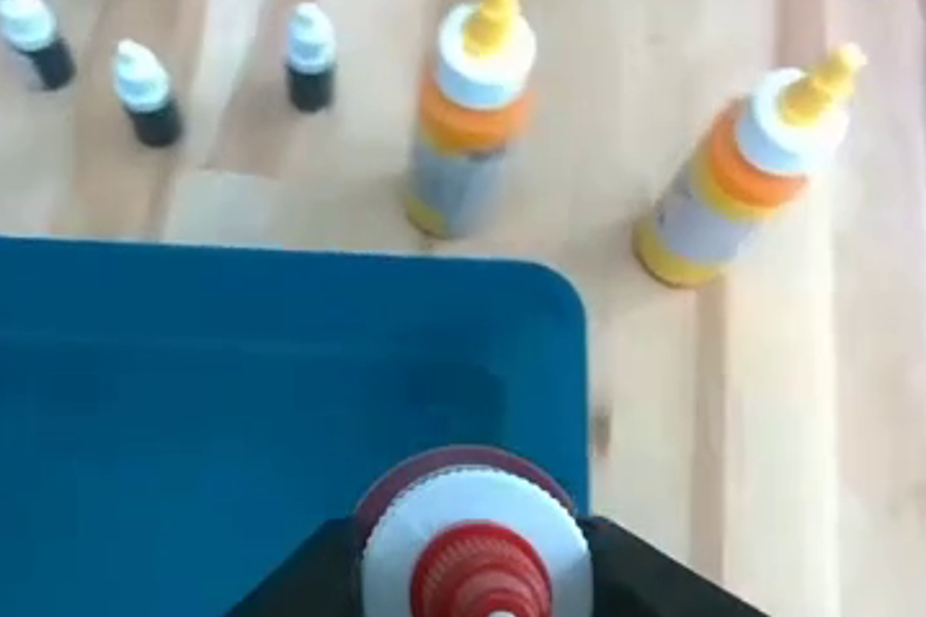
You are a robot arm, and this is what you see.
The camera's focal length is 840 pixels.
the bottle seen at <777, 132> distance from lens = 24.5 cm
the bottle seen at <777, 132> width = 3.4 cm
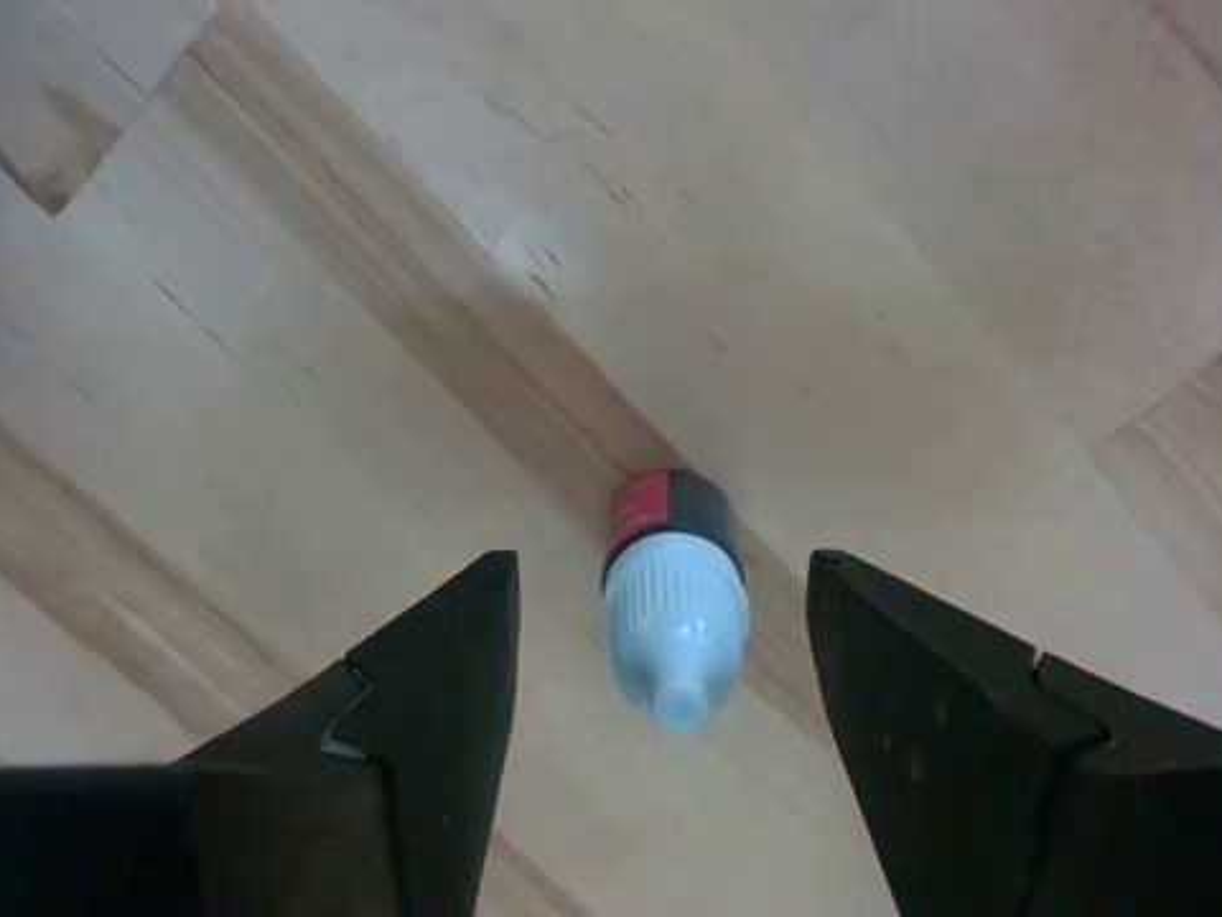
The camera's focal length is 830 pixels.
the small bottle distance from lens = 8.9 cm
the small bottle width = 1.7 cm
